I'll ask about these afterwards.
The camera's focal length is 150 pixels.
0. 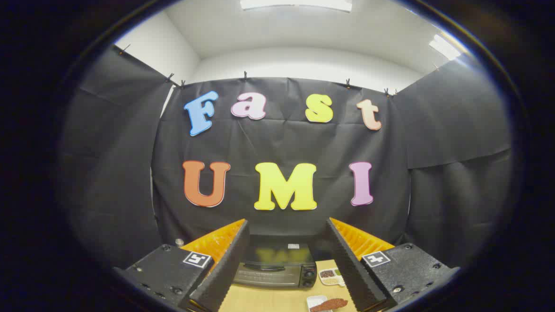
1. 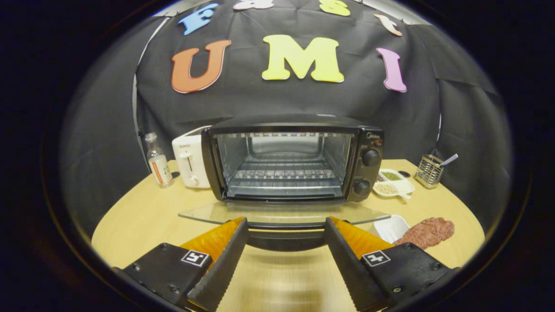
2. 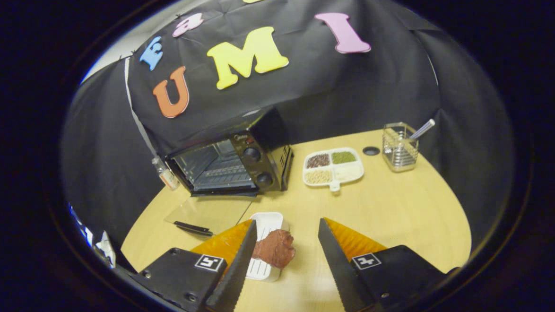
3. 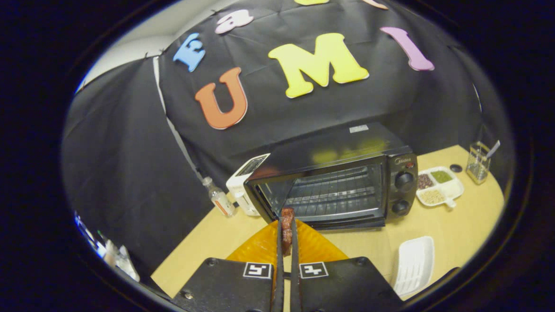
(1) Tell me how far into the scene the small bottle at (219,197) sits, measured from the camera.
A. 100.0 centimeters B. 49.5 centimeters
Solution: B
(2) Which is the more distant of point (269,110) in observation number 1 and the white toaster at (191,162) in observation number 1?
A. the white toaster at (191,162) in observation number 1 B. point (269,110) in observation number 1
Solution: B
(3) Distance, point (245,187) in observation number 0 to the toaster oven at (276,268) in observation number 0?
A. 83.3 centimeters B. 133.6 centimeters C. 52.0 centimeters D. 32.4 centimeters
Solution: C
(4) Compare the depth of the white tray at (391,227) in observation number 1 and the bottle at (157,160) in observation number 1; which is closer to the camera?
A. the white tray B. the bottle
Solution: A
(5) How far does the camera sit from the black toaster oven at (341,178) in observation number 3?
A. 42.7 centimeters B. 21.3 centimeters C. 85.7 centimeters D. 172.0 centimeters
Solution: A
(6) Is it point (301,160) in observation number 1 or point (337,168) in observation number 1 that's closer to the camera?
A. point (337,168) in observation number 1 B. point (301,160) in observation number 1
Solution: A
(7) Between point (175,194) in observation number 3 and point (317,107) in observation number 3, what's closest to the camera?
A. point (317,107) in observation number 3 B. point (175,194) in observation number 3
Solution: A
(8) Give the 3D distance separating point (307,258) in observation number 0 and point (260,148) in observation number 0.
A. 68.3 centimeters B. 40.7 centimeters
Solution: A
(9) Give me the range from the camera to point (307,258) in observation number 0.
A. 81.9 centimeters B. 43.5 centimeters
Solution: B
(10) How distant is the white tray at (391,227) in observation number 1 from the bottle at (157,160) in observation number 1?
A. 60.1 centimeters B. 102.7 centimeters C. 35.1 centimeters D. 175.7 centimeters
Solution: A
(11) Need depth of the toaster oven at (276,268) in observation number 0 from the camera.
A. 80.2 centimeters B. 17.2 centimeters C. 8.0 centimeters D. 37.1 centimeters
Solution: D
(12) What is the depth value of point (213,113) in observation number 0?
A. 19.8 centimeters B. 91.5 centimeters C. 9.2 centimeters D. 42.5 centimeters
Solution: B
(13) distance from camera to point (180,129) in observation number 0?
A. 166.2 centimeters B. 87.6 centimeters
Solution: B
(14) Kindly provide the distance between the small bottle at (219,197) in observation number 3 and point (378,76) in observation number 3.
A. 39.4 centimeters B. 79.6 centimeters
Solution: B
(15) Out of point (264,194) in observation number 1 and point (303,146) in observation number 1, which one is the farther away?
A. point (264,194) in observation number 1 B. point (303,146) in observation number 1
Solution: B
